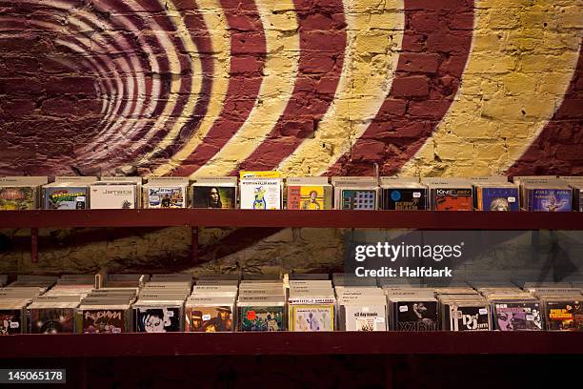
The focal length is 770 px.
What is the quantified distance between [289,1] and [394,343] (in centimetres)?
172

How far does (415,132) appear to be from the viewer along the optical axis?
3.86 metres

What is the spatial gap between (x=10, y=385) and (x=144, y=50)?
1814 millimetres

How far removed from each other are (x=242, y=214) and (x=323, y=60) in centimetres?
94

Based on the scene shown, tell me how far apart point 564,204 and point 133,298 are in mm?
1971

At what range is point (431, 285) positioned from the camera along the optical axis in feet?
12.8

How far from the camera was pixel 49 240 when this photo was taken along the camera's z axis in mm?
3914

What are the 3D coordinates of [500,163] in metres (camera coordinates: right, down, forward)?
(1.05, -0.16, 3.87)

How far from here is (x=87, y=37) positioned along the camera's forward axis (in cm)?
379

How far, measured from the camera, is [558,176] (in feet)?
12.5

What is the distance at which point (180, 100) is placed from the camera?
3.83 meters

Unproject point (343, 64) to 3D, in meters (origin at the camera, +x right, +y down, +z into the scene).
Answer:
(0.26, -0.65, 3.82)

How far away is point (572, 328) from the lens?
3371 mm

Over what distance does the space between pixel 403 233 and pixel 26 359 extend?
79.7 inches

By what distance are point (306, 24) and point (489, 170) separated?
46.1 inches

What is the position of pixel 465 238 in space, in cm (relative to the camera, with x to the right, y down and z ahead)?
(88, 22, 390)

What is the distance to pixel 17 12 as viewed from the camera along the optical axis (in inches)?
148

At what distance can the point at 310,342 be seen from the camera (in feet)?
10.9
